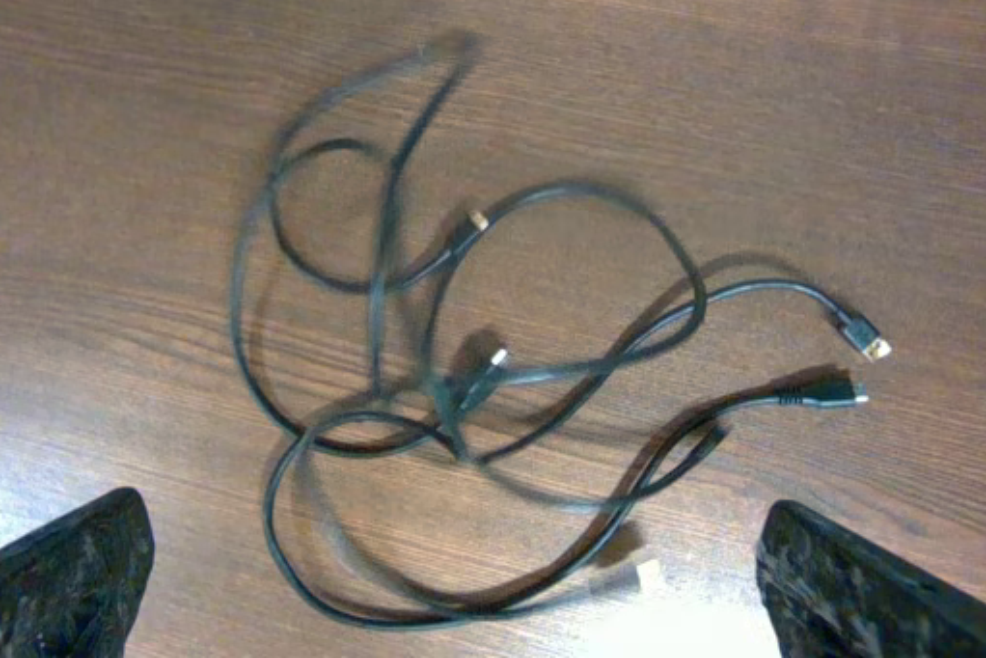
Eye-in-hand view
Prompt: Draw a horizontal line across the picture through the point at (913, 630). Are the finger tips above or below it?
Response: above

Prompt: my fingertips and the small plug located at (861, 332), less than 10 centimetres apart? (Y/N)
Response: N

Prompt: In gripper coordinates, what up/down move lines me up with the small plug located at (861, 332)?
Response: down: 9.0 centimetres

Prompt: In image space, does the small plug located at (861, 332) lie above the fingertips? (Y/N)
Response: Y

